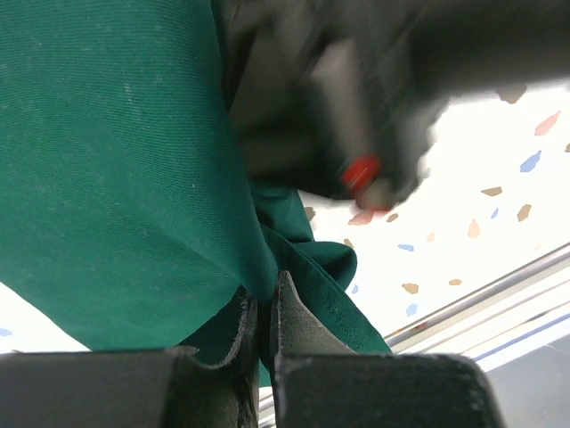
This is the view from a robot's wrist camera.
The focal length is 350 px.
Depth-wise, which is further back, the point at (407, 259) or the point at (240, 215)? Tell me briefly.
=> The point at (407, 259).
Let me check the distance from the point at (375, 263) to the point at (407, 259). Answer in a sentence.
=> They're about 2.6 centimetres apart.
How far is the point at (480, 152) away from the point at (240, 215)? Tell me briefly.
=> Just about 19.0 centimetres.
